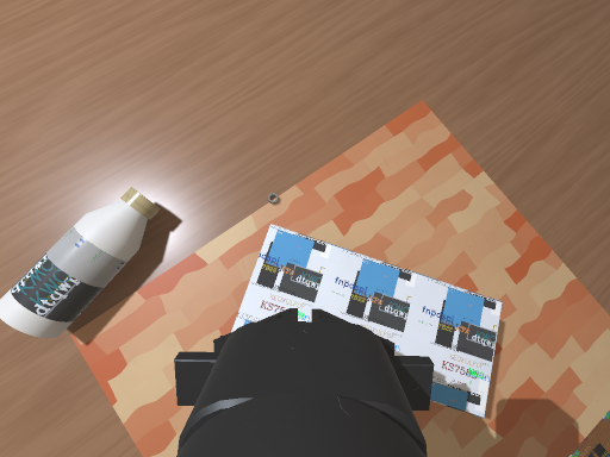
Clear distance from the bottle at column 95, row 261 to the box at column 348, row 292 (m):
0.103m
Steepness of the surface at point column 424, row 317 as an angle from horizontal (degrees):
0 deg
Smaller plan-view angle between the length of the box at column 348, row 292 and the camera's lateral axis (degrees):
18 deg
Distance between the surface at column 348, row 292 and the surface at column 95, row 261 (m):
0.200m
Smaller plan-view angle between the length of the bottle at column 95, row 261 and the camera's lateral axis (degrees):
53 deg
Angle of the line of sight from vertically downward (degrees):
14 deg
